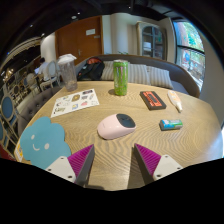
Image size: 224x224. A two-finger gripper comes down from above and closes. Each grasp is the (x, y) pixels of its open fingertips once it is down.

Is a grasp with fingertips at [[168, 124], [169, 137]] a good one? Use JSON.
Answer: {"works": false, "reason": "finger_hits_object"}

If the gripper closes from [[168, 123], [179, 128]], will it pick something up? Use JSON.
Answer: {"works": false, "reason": "too_narrow"}

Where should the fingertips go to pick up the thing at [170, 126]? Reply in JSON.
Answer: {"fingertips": [[160, 119], [164, 133]]}

